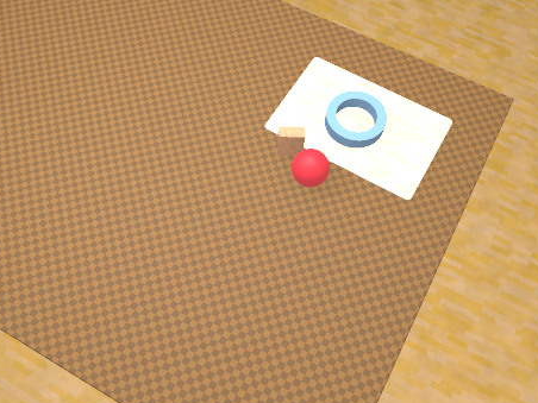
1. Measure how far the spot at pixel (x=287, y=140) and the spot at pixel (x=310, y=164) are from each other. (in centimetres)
6.9
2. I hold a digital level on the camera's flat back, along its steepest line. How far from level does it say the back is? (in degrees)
28
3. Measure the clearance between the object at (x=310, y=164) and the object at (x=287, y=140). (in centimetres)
1.3
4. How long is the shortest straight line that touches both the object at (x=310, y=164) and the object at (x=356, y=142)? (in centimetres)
6.0
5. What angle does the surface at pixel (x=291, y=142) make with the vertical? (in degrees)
2
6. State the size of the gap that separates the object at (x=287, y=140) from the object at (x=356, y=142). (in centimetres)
5.7
